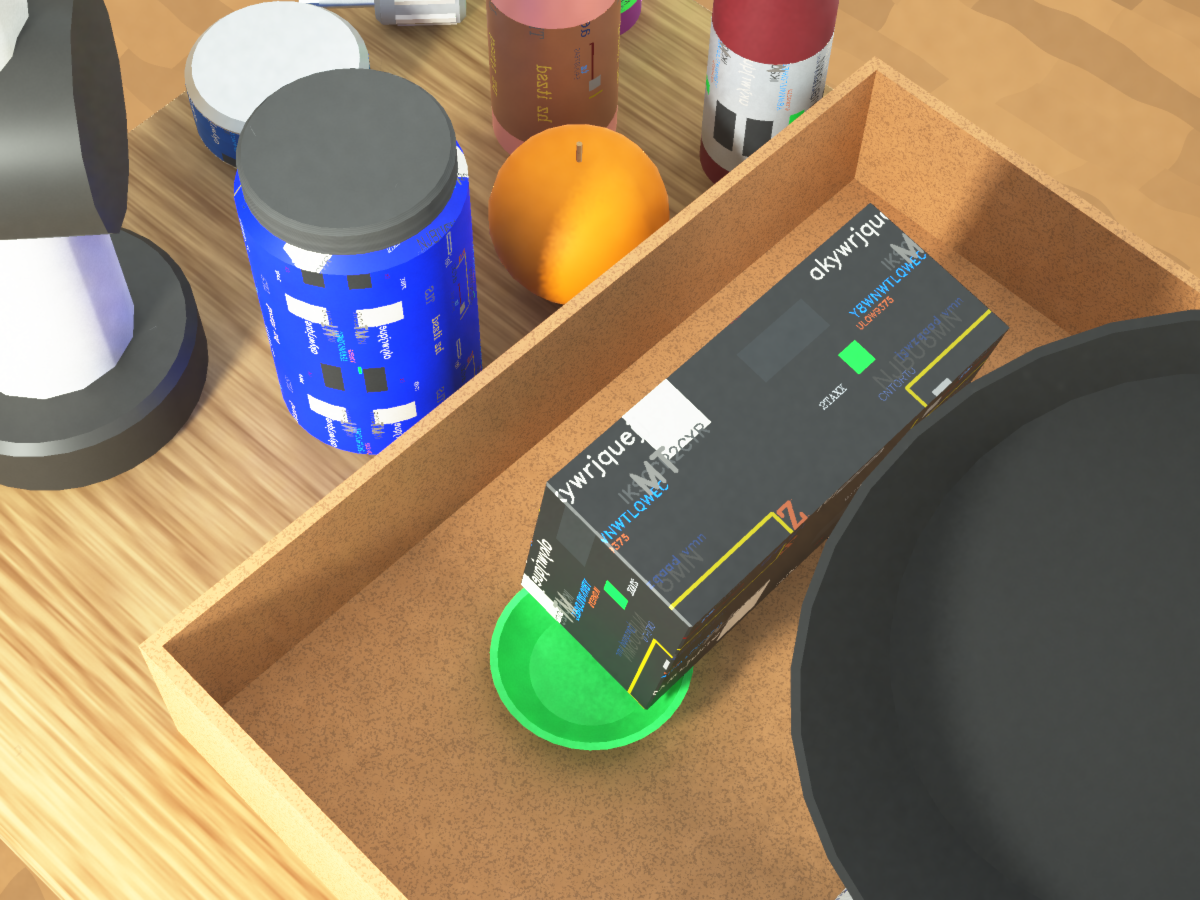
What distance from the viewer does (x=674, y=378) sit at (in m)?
0.63

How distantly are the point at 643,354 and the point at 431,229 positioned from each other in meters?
0.16

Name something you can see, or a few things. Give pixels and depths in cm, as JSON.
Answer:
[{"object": "jar", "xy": [360, 252], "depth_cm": 65.0}]

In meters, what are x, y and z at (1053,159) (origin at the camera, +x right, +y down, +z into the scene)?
(0.506, -0.324, 2.027)

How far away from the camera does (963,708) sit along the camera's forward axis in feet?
1.89

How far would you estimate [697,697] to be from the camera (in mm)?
708

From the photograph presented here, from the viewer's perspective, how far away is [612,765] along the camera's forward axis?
69.2 cm

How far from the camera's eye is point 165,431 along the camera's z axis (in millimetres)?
758

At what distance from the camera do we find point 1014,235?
0.79m

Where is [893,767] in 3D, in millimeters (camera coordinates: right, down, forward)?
(93, 101, 578)

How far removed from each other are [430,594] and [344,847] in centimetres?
15.0

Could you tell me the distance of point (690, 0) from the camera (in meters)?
0.91

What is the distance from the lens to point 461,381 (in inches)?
29.53

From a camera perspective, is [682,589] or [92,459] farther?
[92,459]

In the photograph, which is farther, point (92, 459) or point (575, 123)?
point (575, 123)

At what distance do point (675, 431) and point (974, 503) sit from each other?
113mm

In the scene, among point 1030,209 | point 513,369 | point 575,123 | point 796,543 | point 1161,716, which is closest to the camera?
point 1161,716

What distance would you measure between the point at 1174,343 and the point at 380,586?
345 mm
